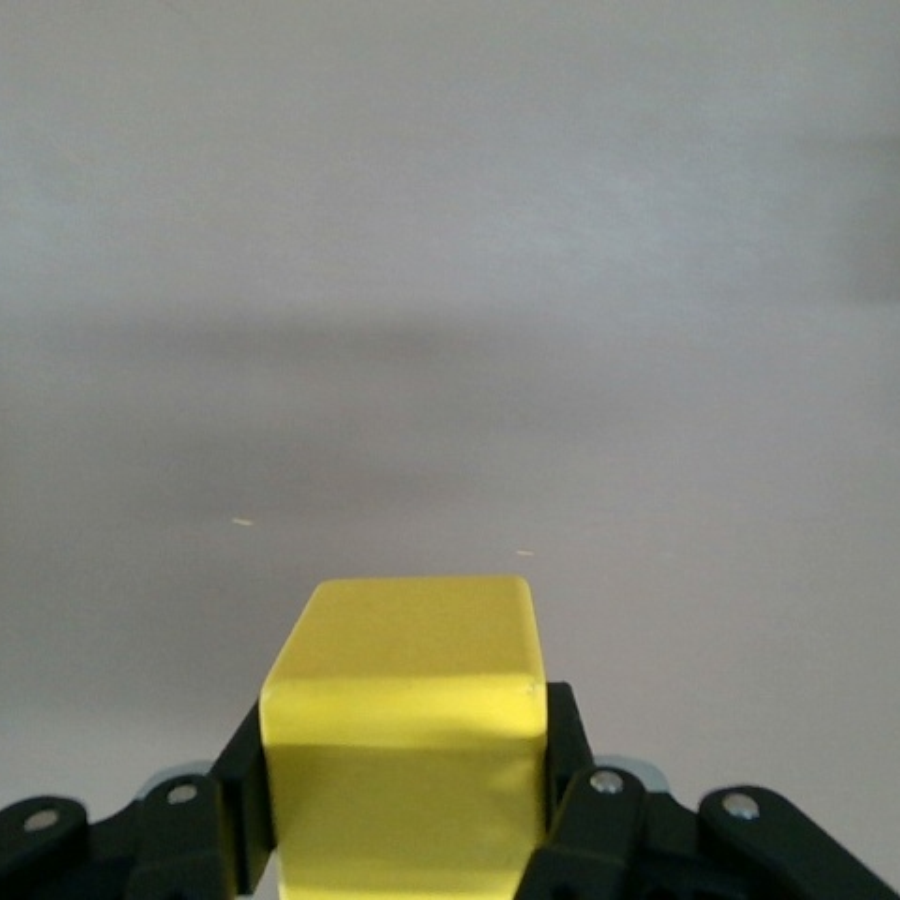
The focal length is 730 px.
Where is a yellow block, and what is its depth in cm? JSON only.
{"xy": [404, 702], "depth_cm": 13.0}
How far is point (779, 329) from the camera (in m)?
0.483
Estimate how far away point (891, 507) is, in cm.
50.7
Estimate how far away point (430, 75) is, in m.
0.458
